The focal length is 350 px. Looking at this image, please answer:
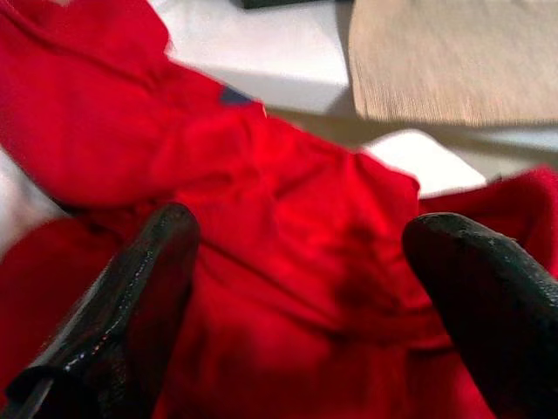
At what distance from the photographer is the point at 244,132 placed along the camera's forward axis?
0.146 m

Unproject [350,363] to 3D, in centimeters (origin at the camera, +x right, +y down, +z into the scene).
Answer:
(2.1, 4.6, 10.2)

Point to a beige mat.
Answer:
[453, 57]

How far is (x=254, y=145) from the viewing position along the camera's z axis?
0.472ft

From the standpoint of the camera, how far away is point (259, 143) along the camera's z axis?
146 millimetres

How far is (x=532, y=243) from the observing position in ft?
0.335

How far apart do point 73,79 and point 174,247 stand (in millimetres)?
108

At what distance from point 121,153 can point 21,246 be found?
0.046 m

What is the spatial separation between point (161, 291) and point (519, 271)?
69 millimetres

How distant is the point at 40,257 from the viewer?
0.117 metres

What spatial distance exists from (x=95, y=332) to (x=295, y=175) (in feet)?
0.328

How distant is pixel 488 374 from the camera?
7.0 centimetres

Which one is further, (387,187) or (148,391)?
(387,187)

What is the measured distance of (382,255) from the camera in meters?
0.126

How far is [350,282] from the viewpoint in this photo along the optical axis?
118 millimetres

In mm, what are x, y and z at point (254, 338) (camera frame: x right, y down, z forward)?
(-7, 38, 100)

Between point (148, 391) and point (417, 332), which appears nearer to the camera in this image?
point (148, 391)

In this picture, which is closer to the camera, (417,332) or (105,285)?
(105,285)
